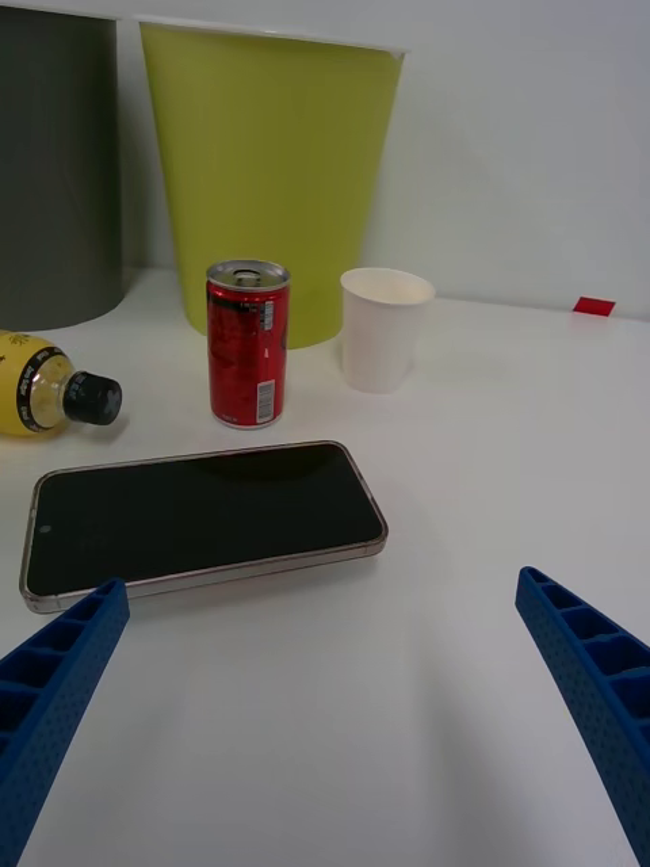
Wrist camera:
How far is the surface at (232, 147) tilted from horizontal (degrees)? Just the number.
80
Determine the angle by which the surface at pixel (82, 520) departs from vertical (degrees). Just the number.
86
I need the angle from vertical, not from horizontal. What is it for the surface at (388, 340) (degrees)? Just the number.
9
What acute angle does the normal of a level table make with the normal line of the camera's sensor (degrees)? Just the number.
54
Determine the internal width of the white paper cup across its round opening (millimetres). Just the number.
63
